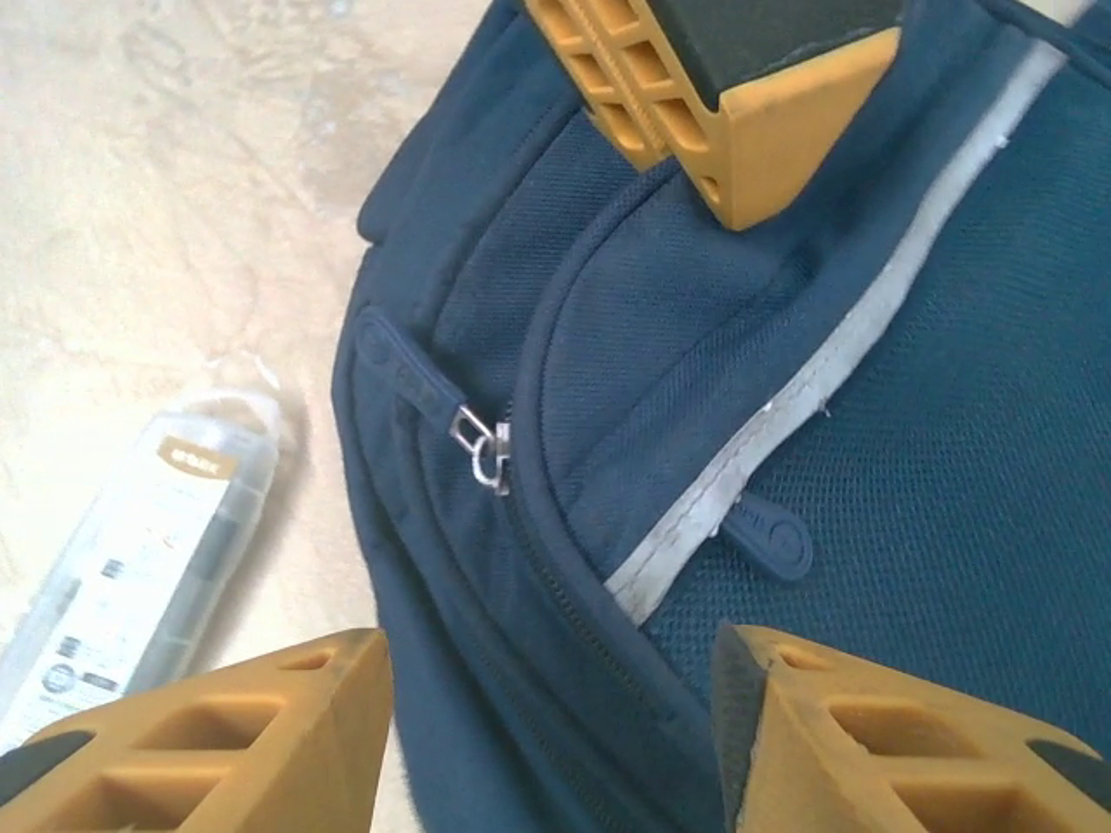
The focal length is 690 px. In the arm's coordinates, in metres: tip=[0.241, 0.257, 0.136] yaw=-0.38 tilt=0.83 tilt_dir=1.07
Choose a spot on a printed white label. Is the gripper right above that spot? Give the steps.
Printed white label: at (157, 521)
Spot straight below the gripper: (506, 662)
Error right in the image ≈ -0.105 m
Error up in the image ≈ 0.038 m
Image right, in the arm's axes = (cos(yaw), sin(yaw)) = (cos(-0.38), sin(-0.38)) = (0.929, -0.371)
Image up, in the arm's axes = (-sin(yaw), cos(yaw)) = (0.371, 0.929)
Move = error right × image right + error up × image up = -0.105 × (0.929, -0.371) + 0.038 × (0.371, 0.929) = (-0.083, 0.074) m
Target = tip + move = (0.241, 0.257) + (-0.083, 0.074) = (0.158, 0.331) m
Distance to move = √((-0.083)² + 0.074²) = 0.111 m
Lined up (within 0.02 m)? 0.111 ≥ 0.02, so no
